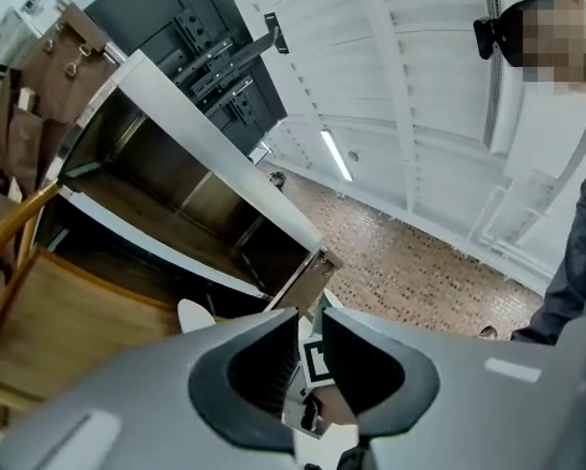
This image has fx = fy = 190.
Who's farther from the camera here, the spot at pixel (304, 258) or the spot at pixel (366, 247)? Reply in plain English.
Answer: Comparing the spot at pixel (304, 258) with the spot at pixel (366, 247), the object at greater depth is the spot at pixel (366, 247).
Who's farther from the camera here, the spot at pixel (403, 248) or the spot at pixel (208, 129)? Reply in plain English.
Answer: Comparing the spot at pixel (403, 248) with the spot at pixel (208, 129), the object at greater depth is the spot at pixel (403, 248).
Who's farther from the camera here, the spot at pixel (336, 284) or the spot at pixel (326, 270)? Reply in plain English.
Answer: Comparing the spot at pixel (336, 284) with the spot at pixel (326, 270), the object at greater depth is the spot at pixel (336, 284).
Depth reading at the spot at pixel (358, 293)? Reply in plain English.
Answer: In this image, the depth of the spot at pixel (358, 293) is roughly 3.17 m.
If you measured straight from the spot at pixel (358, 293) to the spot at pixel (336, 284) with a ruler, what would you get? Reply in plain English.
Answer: The real-world distance between the spot at pixel (358, 293) and the spot at pixel (336, 284) is approximately 0.46 m.
